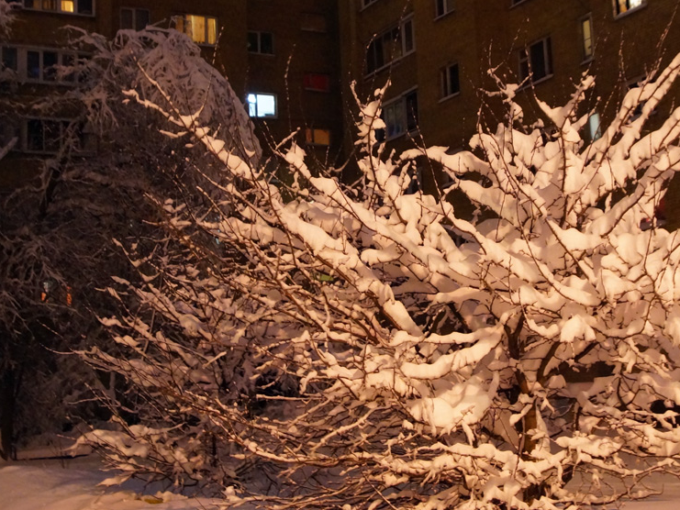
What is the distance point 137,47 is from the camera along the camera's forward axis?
878 inches

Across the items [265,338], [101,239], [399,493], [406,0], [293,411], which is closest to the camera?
[399,493]

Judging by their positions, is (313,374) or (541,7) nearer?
(313,374)

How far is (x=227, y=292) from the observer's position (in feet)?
33.7

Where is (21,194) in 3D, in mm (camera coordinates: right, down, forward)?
(-6283, -1216, 21891)

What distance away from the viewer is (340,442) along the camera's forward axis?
818 cm

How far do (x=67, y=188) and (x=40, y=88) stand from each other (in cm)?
1227

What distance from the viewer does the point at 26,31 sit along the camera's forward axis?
33.7 metres

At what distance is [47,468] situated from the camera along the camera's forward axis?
19.3 metres

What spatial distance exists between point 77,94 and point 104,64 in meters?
1.86

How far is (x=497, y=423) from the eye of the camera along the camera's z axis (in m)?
8.02

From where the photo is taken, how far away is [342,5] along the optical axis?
127ft

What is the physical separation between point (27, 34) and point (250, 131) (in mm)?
14727

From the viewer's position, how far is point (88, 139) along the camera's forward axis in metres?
22.3

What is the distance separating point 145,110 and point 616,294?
1572cm

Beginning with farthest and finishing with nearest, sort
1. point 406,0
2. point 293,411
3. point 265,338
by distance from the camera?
point 406,0 → point 293,411 → point 265,338

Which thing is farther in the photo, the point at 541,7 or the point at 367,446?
the point at 541,7

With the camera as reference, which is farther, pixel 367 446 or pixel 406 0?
pixel 406 0

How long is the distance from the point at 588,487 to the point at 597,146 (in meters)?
2.77

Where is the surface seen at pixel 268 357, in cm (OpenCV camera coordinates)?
(-54, 77, 826)

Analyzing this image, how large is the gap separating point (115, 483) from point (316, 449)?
7.27m

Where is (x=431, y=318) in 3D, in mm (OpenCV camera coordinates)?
(701, 487, 8239)

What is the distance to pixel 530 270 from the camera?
699cm
